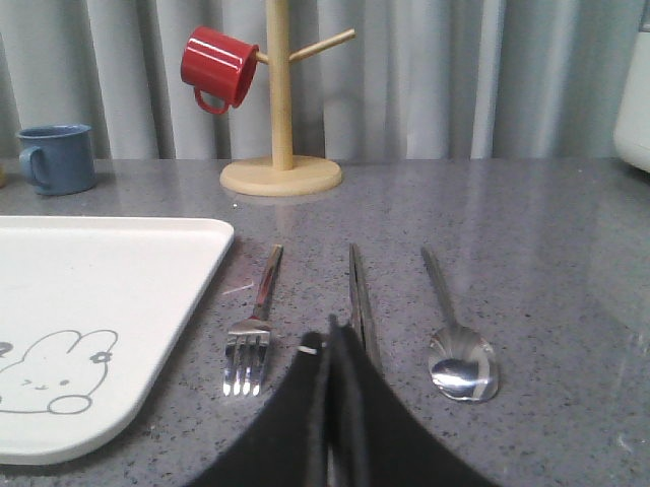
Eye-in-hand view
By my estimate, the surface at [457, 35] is 0.65 metres from the camera.
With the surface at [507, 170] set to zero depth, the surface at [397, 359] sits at -0.36 metres.
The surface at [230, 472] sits 0.06 metres from the camera.
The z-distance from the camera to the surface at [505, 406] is 0.24 metres.
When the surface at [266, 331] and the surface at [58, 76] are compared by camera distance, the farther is the surface at [58, 76].
